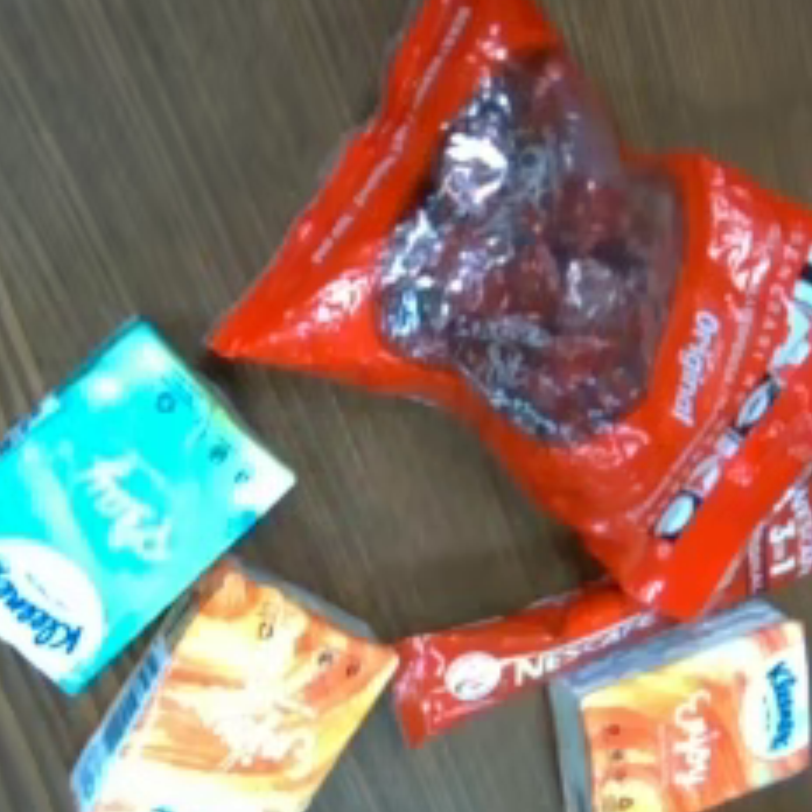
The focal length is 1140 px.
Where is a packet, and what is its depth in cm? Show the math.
Pixel: (264, 673)
Edges: (136, 673), (317, 786)
Apparent span = √((317 - 136)² + (786 - 673)²) = 213 px
True span ≈ 5.4 cm
Depth = focal length · true span / apparent span = 1140 · 5.4 / 213 = 28.9 cm
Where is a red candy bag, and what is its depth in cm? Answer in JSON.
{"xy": [558, 285], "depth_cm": 26.7}
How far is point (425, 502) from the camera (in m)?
0.309
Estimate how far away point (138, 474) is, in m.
0.253
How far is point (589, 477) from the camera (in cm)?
28.0
